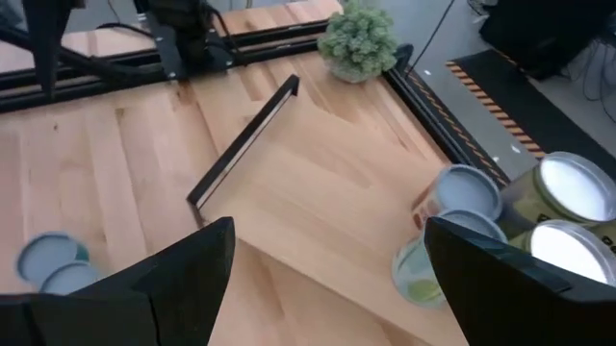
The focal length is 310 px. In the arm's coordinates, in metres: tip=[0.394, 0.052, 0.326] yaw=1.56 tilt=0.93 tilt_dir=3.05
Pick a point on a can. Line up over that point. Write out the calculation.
Can: at (565, 190)
Spot straight below the gripper: (287, 333)
Gap right in the image ≈ 0.221 m
Gap up in the image ≈ 0.087 m
Image right, in the arm's axes = (cos(yaw), sin(yaw)) = (cos(1.56), sin(1.56)) = (0.011, 1.000)
Image up, in the arm's axes = (-sin(yaw), cos(yaw)) = (-1.000, 0.011)
Move = gap right × image right + gap up × image up = 0.221 × (0.011, 1.000) + 0.087 × (-1.000, 0.011) = (-0.085, 0.222) m
Goal = tip + move = (0.394, 0.052) + (-0.085, 0.222) = (0.309, 0.274) m
Distance to move = √((-0.085)² + 0.222²) = 0.238 m
Lined up already (within 0.02 m)? 0.238 ≥ 0.02, so no
